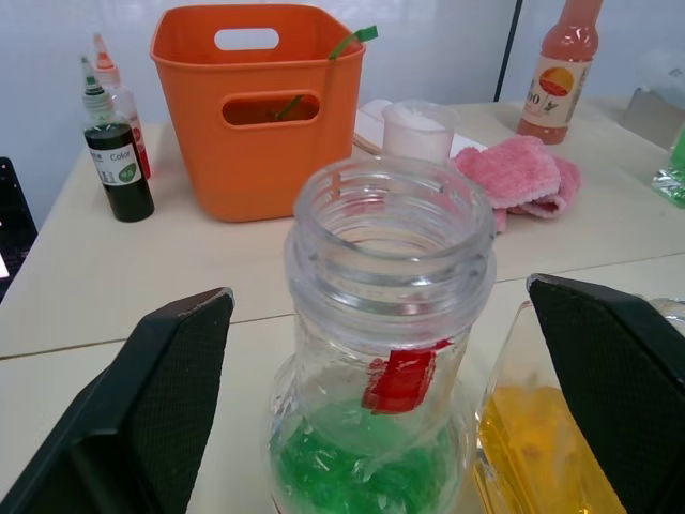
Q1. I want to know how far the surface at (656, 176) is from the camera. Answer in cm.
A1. 48.2 centimeters.

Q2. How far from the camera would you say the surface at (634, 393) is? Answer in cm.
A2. 6.6 centimeters.

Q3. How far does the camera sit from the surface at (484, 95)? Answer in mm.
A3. 771 millimeters.

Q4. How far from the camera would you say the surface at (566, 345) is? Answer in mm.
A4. 85 millimeters.

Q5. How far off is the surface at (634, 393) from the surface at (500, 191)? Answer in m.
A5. 0.323 meters.

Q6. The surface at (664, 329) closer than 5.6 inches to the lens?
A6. Yes.

